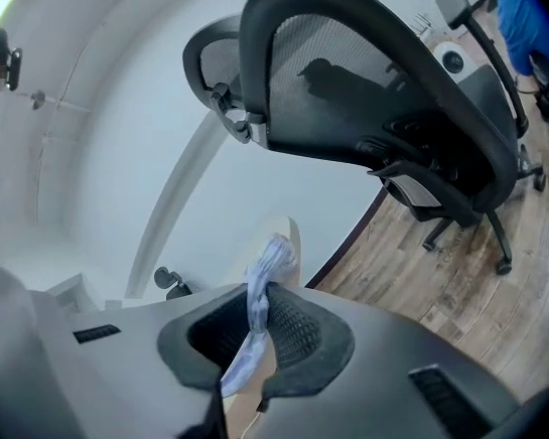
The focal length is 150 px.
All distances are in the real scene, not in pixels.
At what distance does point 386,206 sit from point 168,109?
1855 millimetres

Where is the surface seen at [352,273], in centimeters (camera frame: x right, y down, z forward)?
(55.1, 38.4, 101.3)

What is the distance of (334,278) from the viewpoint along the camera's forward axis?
3.705 feet

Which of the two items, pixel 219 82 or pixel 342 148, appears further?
pixel 342 148

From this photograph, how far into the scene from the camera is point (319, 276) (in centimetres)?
124.9

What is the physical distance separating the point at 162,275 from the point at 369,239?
1.61m

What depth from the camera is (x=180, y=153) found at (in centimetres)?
91.8

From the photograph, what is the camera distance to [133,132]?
85.8 centimetres

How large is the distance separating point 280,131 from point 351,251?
1.12 m

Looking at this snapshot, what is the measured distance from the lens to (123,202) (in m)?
0.98

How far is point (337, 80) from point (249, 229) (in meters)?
1.09

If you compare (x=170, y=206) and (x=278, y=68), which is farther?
(x=170, y=206)

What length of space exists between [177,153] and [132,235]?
34.04 inches

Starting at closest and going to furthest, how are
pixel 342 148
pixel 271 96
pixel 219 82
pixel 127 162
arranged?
pixel 271 96 → pixel 219 82 → pixel 342 148 → pixel 127 162

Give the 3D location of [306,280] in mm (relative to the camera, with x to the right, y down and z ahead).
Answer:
(281, 526, 1278)

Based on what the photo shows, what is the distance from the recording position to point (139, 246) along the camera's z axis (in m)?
1.07

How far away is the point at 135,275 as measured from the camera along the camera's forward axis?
3.990 ft

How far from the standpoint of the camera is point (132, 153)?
0.90 meters

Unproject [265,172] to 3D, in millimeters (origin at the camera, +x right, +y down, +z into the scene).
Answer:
(-64, -346, 1090)

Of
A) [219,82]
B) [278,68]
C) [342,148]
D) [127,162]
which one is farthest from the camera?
[127,162]

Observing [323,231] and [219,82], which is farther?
[323,231]

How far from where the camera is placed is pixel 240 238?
118.4cm

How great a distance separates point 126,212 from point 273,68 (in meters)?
1.57
